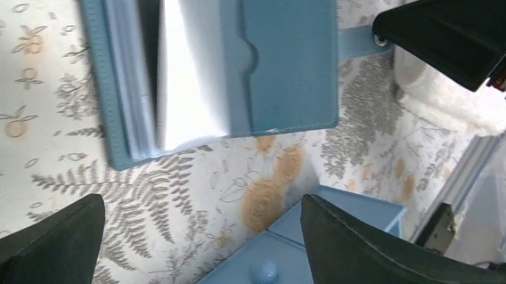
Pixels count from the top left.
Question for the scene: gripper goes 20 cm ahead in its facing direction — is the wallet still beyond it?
nope
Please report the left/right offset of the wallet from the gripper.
0.8 cm right
